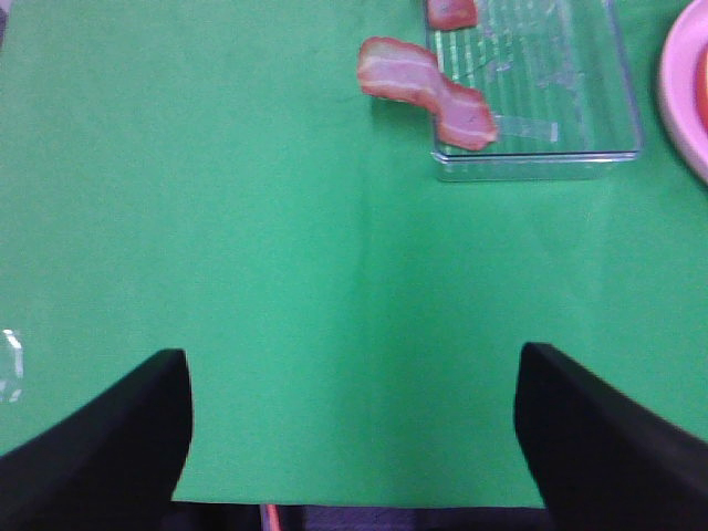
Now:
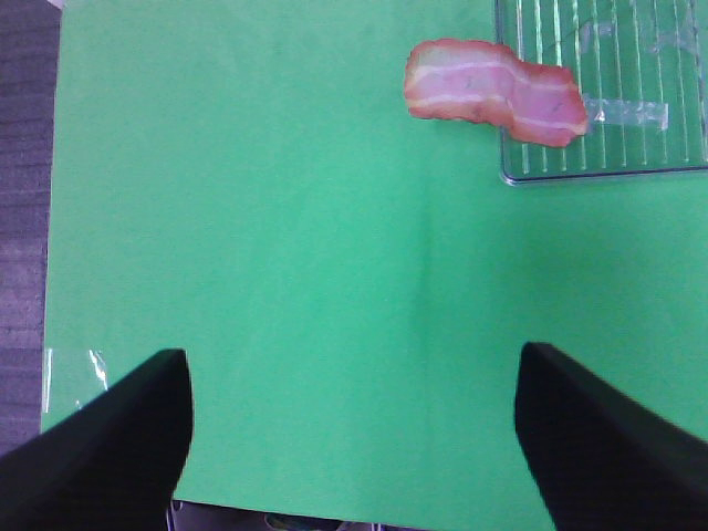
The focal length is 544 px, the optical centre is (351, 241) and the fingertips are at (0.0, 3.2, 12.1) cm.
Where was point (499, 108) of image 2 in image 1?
[432, 99]
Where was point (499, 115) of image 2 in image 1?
[433, 104]
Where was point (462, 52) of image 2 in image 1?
[403, 51]
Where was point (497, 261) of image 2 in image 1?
[429, 245]
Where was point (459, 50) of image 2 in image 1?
[400, 48]
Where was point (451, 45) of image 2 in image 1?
[394, 44]
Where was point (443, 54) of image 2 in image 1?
[387, 49]
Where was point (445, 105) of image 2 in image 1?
[390, 88]
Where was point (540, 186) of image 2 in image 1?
[463, 180]
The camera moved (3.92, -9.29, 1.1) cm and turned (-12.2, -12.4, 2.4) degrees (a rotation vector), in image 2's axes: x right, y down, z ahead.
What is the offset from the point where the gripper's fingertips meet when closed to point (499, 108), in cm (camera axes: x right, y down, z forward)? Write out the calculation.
Same point in image 1: (432, 99)
Lens distortion: small
Without the rotation = (432, 99) rotated by (12.2, 12.4, -2.4) degrees = (562, -55)
Shift in y = -55 - 108 = -163 px
Pixels from centre = -55 - 241 = -296 px
Depth = (focal length * move down - pixels from centre * move ahead) / shift = (544 * (-9.29) - (-296) * 1.1) / (-163) = (-5053.76 - (-325.6)) / (-163) = -4728.16 / (-163) = 29.0 cm
Right of the camera = (x - centre x) * depth / focal length = (499 - 351) * 29.0 / 544 = 7.9 cm
Down from the camera = (y - centre y) * depth / focal length = (108 - 241) * 29.0 / 544 = -7.1 cm
Offset = (right, down, depth) - fingertips = (7.9, -7.1, 29.0) - (0.0, 3.2, 12.1) = (7.9, -10.3, 16.9) cm
Between the fingers? no
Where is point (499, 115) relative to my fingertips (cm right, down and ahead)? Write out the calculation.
Same point in image 1: (433, 104)
Lens distortion: small
Without the rotation = (433, 104) rotated by (12.2, 12.4, -2.4) degrees = (563, -48)
Shift in y = -48 - 115 = -163 px
Pixels from centre = -48 - 241 = -289 px
Depth = (focal length * move down - pixels from centre * move ahead) / shift = (544 * (-9.29) - (-289) * 1.1) / (-163) = (-5053.76 - (-317.9)) / (-163) = -4735.86 / (-163) = 29.1 cm
Right of the camera = (x - centre x) * depth / focal length = (499 - 351) * 29.1 / 544 = 7.9 cm
Down from the camera = (y - centre y) * depth / focal length = (115 - 241) * 29.1 / 544 = -6.7 cm
Offset = (right, down, depth) - fingertips = (7.9, -6.7, 29.1) - (0.0, 3.2, 12.1) = (7.9, -9.9, 17.0) cm
Between the fingers? no
